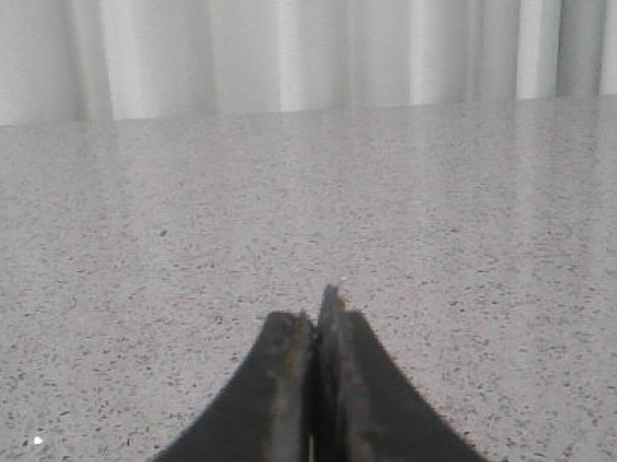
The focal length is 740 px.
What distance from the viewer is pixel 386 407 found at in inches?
3.50

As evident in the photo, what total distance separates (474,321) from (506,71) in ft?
1.56

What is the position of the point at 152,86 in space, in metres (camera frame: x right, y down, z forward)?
(-0.156, -0.145, 0.738)

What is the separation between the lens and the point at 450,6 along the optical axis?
2.355 ft

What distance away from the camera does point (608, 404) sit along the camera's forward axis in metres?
0.27

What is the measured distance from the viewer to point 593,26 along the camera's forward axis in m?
0.74

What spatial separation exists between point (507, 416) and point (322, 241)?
0.18m

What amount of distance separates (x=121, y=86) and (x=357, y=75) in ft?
0.79

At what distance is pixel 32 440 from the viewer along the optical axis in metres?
0.28

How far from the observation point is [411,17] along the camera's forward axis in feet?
2.36

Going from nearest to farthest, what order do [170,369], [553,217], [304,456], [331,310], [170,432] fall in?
[304,456] < [331,310] < [170,432] < [170,369] < [553,217]

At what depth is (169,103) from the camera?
75.1cm

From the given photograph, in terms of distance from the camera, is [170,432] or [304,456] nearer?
[304,456]

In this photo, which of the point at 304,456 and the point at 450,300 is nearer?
the point at 304,456

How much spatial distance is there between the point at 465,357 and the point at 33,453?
169 millimetres

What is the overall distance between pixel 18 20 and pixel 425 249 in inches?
20.22

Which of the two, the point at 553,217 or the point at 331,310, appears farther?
the point at 553,217

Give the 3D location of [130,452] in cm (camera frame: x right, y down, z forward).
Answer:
(-6.2, 7.7, 26.5)

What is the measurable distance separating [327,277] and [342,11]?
1.395 feet

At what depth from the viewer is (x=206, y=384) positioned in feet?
0.98

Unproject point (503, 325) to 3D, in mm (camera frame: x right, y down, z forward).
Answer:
(86, 42, 329)

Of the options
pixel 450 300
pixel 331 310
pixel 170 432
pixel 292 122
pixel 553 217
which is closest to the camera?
pixel 331 310

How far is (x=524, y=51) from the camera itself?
0.73m
